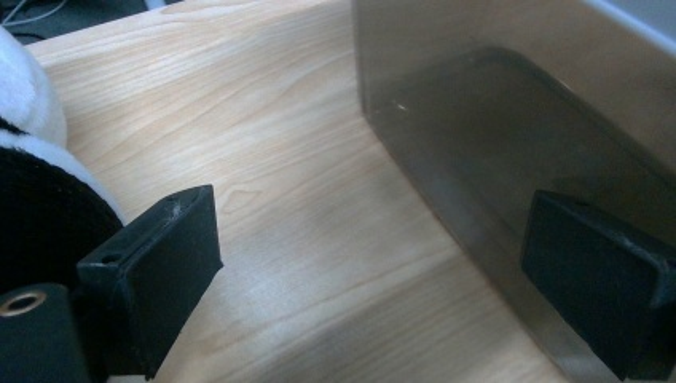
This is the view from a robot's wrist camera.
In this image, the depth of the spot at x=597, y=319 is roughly 7.1 centimetres.
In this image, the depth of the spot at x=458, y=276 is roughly 15.1 centimetres.
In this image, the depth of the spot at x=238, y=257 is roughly 15.6 centimetres.
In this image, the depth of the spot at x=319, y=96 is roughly 20.9 centimetres.
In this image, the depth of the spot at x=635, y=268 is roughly 6.3 centimetres.
